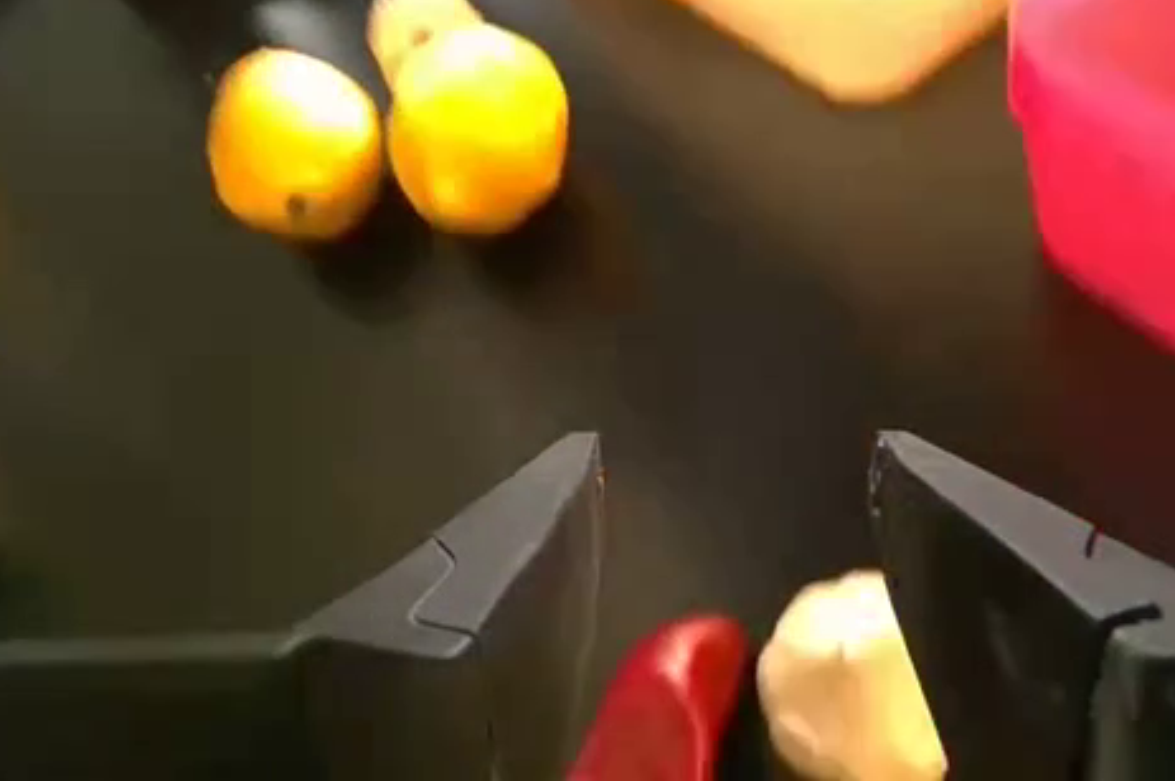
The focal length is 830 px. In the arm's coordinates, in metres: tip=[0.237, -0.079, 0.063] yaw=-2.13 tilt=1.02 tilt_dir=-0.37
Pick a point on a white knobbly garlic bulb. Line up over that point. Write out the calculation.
White knobbly garlic bulb: at (841, 693)
Where the gripper would land: (814, 602)
Error right in the picture ≈ 0.003 m
Error up in the picture ≈ -0.016 m
Picture right, in the arm's axes = (cos(yaw), sin(yaw)) = (cos(-2.13), sin(-2.13)) = (-0.531, -0.848)
Picture up, in the arm's axes = (-sin(yaw), cos(yaw)) = (0.848, -0.531)
Move = error right × picture right + error up × picture up = 0.003 × (-0.531, -0.848) + (-0.016) × (0.848, -0.531) = (-0.015, 0.006) m
New position = tip + move = (0.237, -0.079) + (-0.015, 0.006) = (0.222, -0.073) m
Length of the move = √((-0.015)² + 0.006²) = 0.016 m
Lined up already (within 0.02 m)? 0.016 < 0.02, so yes
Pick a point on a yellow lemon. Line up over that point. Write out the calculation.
Yellow lemon: at (480, 95)
Where the gripper would land: (814, 602)
Error right in the picture ≈ -0.074 m
Error up in the picture ≈ 0.135 m
Picture right, in the arm's axes = (cos(yaw), sin(yaw)) = (cos(-2.13), sin(-2.13)) = (-0.531, -0.848)
Picture up, in the arm's axes = (-sin(yaw), cos(yaw)) = (0.848, -0.531)
Move = error right × picture right + error up × picture up = -0.074 × (-0.531, -0.848) + 0.135 × (0.848, -0.531) = (0.154, -0.009) m
New position = tip + move = (0.237, -0.079) + (0.154, -0.009) = (0.391, -0.088) m
Length of the move = √(0.154² + (-0.009)²) = 0.154 m
Lined up already (within 0.02 m)? 0.154 ≥ 0.02, so no
